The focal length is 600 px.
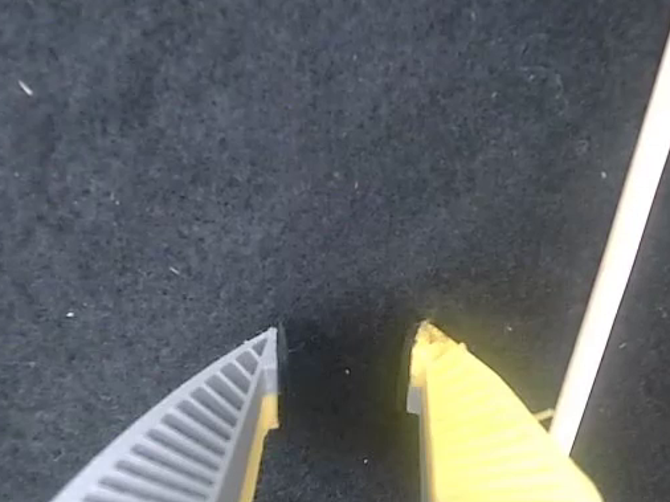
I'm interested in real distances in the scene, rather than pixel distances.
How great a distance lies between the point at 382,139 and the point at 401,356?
4.6 cm

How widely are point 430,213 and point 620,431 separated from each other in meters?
0.067

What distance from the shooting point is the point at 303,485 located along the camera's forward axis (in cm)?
13.6

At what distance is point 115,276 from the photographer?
123 mm

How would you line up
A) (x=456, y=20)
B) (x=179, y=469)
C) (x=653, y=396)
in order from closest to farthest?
(x=179, y=469)
(x=456, y=20)
(x=653, y=396)

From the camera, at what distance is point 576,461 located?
137mm

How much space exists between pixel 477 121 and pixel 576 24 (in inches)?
0.96

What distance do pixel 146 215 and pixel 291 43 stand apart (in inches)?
1.71

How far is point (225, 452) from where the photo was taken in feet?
0.291

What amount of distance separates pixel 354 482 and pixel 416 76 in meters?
0.089

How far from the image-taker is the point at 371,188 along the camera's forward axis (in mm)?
119

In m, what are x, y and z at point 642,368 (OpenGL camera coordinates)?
(0.067, -0.026, -0.130)

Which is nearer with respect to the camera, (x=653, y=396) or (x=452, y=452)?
(x=452, y=452)

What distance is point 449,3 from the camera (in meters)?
0.110

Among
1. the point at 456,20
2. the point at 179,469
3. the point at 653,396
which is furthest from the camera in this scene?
the point at 653,396

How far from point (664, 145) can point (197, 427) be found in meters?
0.100

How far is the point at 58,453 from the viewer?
133 millimetres

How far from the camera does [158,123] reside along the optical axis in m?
0.115

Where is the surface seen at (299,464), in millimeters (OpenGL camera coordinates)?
(-8, -48, -135)

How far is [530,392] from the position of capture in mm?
132

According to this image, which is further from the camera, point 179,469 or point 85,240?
point 85,240

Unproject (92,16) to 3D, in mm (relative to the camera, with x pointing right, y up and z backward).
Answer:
(-43, 42, -110)

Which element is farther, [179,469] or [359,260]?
[359,260]
